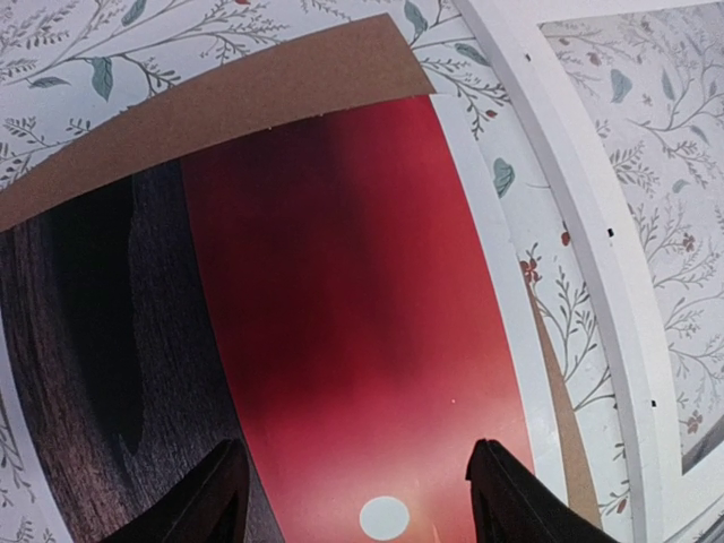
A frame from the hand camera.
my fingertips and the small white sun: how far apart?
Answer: Approximately 9.5 centimeters.
